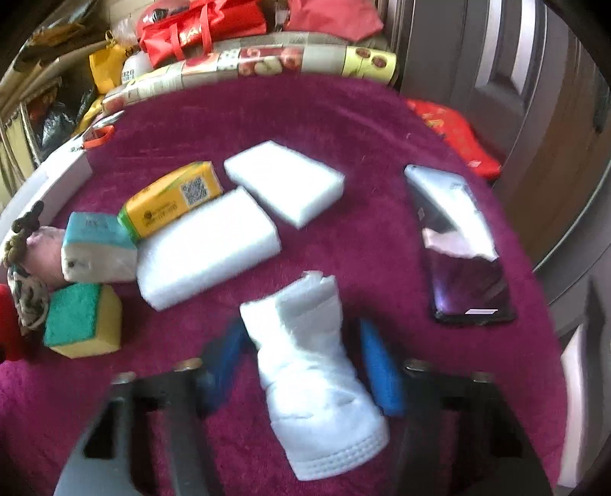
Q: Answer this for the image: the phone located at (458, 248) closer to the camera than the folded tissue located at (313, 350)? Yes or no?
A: No.
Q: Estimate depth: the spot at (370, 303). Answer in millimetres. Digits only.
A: 125
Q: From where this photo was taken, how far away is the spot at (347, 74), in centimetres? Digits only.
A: 44.8
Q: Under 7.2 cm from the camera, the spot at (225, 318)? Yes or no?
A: No.
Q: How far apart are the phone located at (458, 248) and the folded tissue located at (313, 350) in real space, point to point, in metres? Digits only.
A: 0.128
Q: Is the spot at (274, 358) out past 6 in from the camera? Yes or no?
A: No.
